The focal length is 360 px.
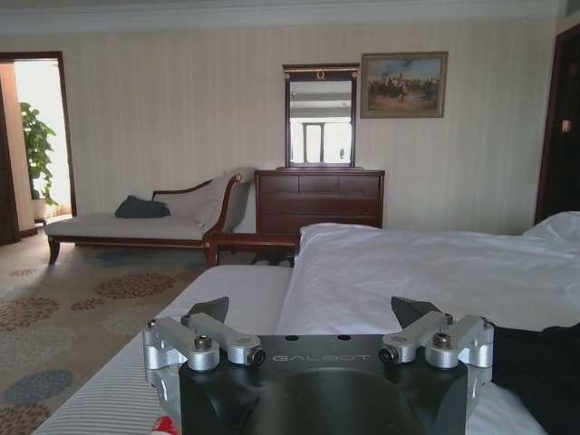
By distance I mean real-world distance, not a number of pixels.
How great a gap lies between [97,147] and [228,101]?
60.14 inches

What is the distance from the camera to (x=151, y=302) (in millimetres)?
2418

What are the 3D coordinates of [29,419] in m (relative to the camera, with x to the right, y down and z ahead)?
(-0.978, 0.734, 1.321)

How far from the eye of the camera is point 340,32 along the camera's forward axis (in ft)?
11.18

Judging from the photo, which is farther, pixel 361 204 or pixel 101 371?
pixel 361 204

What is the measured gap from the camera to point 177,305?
1251 mm

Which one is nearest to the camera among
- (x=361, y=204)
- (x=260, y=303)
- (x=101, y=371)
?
(x=101, y=371)

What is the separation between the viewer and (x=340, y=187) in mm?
3182

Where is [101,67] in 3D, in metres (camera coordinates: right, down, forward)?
(-1.984, -1.610, 3.680)

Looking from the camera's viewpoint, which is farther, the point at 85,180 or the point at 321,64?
the point at 85,180

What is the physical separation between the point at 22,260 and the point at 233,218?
2.09m

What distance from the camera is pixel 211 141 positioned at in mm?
3692

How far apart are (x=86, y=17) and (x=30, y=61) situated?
2.676 ft

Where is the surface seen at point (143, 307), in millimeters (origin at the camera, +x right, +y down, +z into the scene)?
(-972, 561, 2332)

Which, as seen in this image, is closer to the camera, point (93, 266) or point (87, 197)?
point (93, 266)

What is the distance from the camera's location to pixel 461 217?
3575 millimetres

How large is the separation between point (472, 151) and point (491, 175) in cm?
30.1

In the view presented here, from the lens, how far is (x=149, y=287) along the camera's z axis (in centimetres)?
269.4

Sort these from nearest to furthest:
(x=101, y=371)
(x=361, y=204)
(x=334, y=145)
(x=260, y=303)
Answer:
(x=101, y=371) → (x=260, y=303) → (x=361, y=204) → (x=334, y=145)

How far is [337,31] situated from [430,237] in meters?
2.70

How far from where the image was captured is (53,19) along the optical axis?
365.0 cm

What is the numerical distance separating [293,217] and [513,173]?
2.20 meters

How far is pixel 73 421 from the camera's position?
68.9 cm
